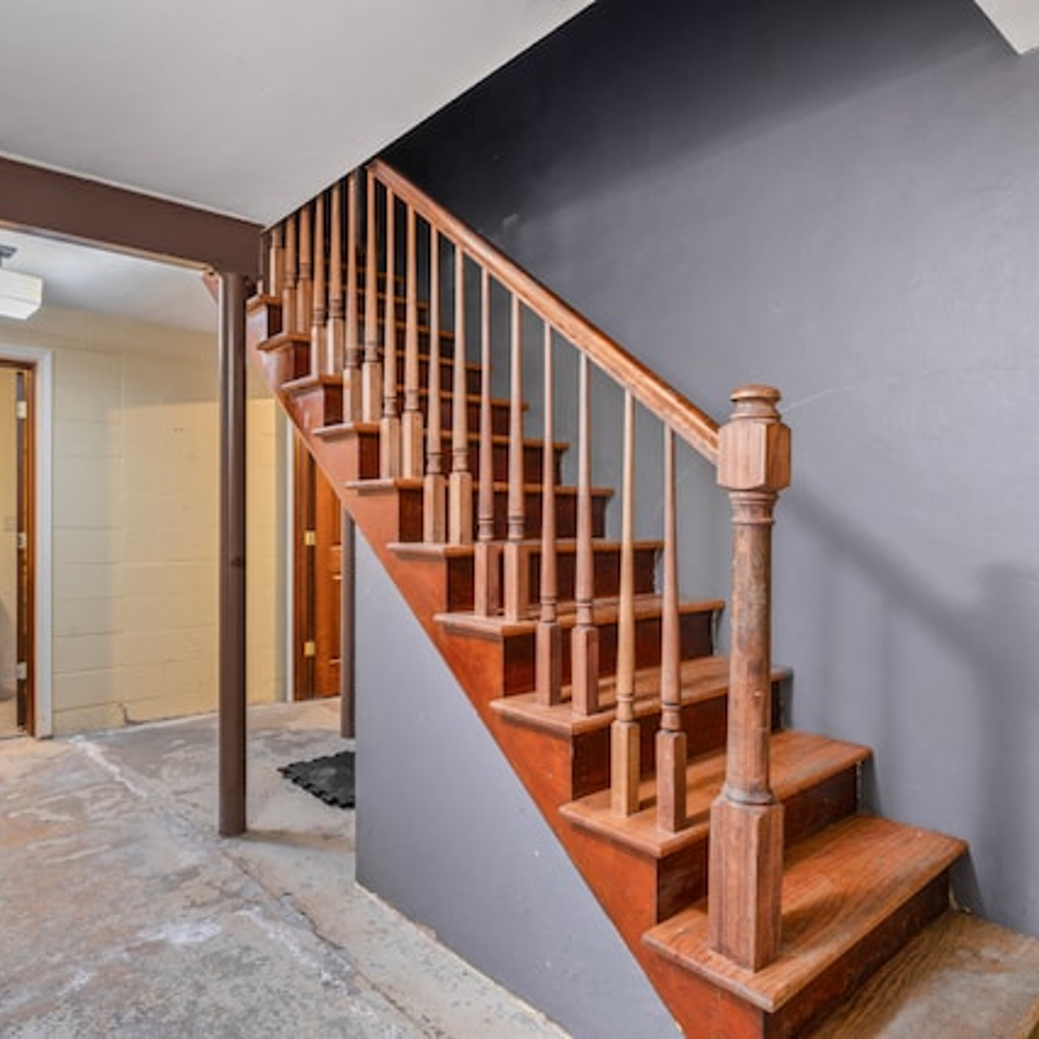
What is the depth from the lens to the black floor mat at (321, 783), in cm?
342.4
